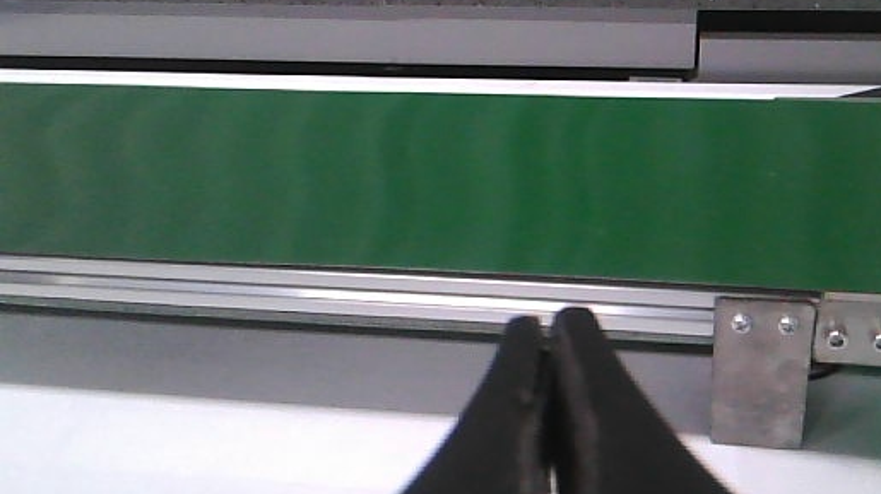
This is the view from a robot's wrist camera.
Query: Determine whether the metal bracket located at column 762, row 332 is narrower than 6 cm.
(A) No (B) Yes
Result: B
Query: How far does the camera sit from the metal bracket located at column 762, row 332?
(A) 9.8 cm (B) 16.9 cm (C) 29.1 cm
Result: C
